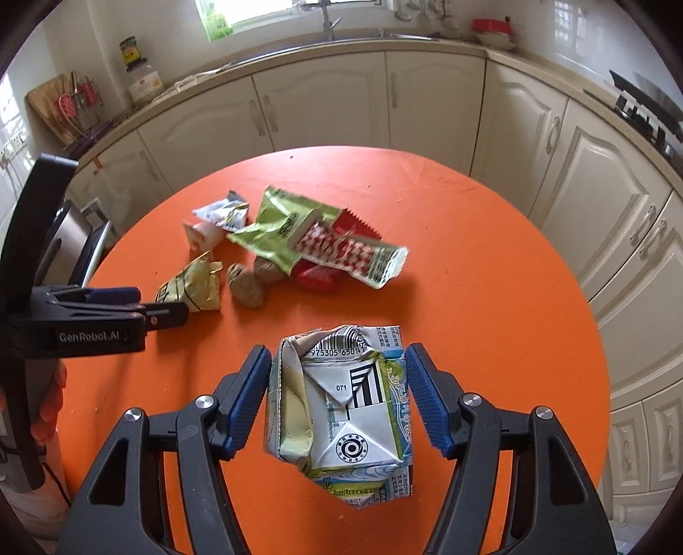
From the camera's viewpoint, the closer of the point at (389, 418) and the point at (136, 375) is the point at (389, 418).
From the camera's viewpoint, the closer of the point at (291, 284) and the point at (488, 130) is the point at (291, 284).
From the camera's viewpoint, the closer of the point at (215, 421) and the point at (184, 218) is the point at (215, 421).
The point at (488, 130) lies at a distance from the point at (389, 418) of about 108cm.
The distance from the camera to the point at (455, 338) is 14cm.
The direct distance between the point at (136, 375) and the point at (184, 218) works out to 17cm.
